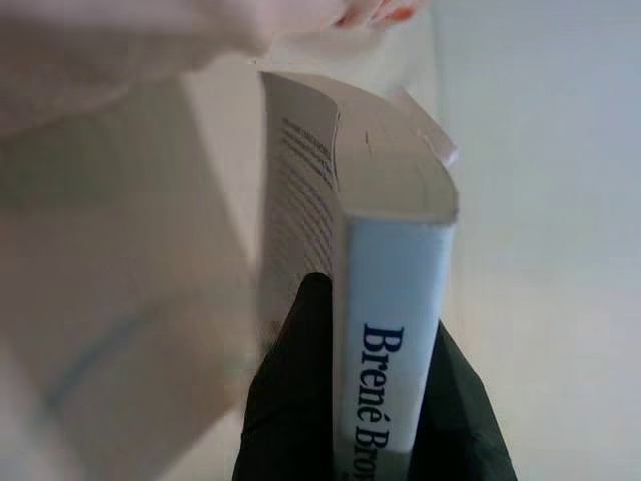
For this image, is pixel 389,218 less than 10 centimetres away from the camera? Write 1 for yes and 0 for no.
1

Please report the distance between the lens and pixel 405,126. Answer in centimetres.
8 centimetres

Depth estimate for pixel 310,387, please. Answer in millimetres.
63 millimetres

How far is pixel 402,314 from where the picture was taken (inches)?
2 inches

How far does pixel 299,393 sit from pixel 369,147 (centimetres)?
4 centimetres

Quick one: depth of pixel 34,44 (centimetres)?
12 centimetres

